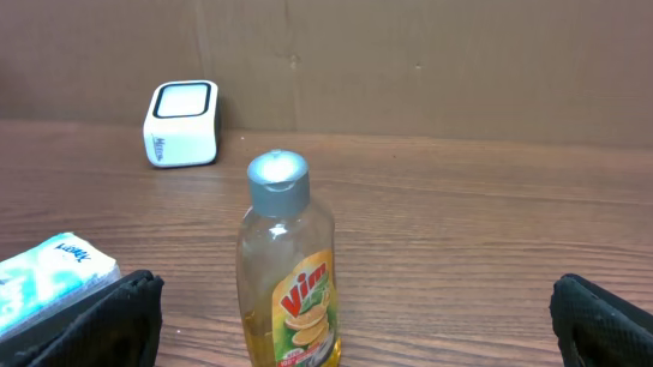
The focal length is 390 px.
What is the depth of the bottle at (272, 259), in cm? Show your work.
True span: about 5.3 cm
Opposite edges: (237, 262), (333, 256)
Apparent span = sqrt((333 - 237)^2 + (262 - 256)^2) = 96 px
Distance = focal length * true span / apparent span = 390 * 5.3 / 96 = 21.5 cm
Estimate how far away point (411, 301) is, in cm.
32.4
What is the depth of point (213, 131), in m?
0.524
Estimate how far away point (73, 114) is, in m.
0.691
